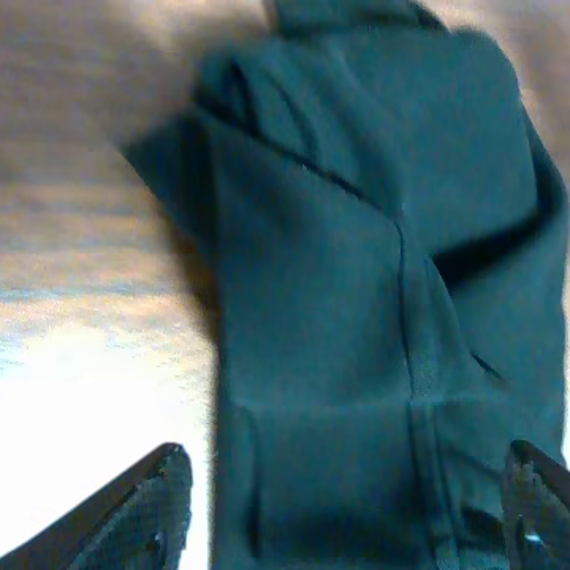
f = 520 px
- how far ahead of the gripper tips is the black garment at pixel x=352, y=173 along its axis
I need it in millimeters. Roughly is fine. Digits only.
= 101
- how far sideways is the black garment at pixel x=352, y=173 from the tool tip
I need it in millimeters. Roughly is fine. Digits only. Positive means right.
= 6
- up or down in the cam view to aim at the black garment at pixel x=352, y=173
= up
